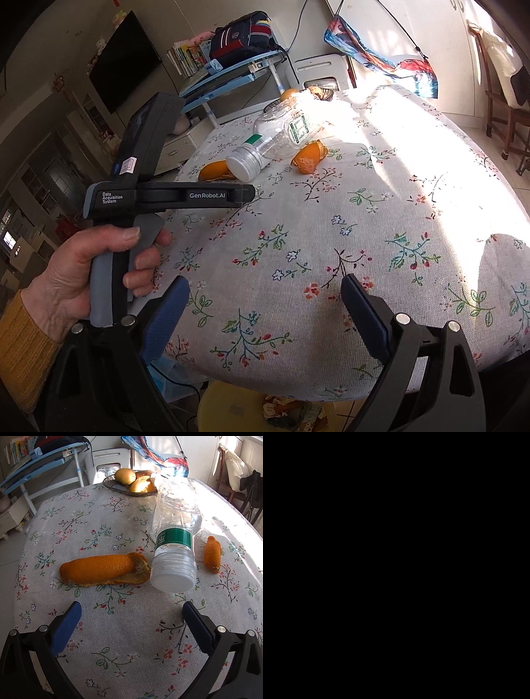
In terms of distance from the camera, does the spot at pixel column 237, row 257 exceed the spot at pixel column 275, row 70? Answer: no
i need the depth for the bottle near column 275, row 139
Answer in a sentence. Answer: It's roughly 22.2cm from the lens.
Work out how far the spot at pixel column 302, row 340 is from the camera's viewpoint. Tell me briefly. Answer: Looks like 10.4cm.
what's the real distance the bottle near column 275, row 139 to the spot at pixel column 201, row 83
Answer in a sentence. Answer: That's roughly 91.3cm.
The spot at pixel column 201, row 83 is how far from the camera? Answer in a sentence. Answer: I'd say 81.6cm.
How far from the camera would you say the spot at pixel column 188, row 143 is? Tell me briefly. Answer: Depth: 136.4cm.
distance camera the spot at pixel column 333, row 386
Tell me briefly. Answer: Roughly 7.9cm.
